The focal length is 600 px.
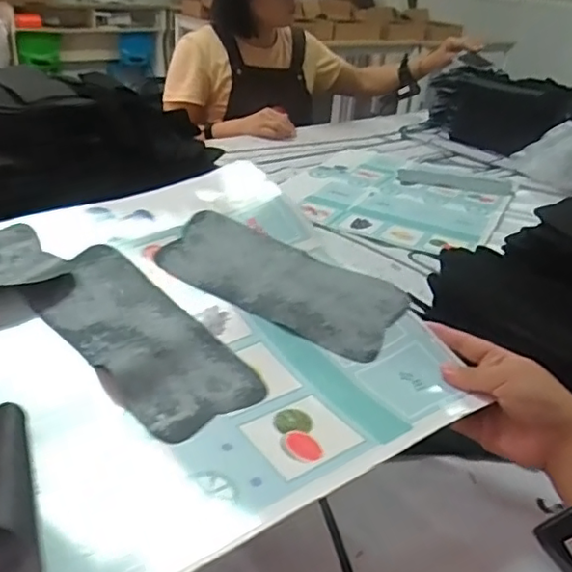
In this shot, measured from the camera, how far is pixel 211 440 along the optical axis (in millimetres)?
413

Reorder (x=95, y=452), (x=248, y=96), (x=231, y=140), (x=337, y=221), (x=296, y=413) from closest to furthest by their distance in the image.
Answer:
(x=95, y=452) < (x=296, y=413) < (x=337, y=221) < (x=231, y=140) < (x=248, y=96)

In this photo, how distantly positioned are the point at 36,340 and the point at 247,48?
1.339 m

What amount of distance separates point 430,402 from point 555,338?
265 millimetres

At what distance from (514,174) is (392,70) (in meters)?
0.662

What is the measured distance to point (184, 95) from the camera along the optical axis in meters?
1.602

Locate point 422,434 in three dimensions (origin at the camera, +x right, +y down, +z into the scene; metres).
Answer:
(0.099, 0.107, 0.432)

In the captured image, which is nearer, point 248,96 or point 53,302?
point 53,302

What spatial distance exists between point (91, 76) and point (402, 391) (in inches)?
25.09

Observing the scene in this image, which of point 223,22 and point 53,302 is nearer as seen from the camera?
point 53,302

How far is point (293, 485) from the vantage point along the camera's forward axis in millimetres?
385

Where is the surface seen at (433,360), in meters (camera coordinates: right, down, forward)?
(0.124, 0.062, 0.504)

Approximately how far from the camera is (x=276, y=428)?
428 millimetres

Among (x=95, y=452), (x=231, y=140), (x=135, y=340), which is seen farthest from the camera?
(x=231, y=140)

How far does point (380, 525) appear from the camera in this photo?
0.475m

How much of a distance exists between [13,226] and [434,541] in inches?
18.21

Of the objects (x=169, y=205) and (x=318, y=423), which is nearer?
(x=318, y=423)

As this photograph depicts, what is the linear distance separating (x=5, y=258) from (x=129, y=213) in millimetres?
127

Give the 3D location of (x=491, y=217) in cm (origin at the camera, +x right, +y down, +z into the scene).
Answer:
(37.6, -12.5, 109.7)

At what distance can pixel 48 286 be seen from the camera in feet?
1.707

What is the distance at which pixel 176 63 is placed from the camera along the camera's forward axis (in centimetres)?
159.2

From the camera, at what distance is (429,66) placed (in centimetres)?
186.0

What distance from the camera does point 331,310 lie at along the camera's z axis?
54.2 centimetres
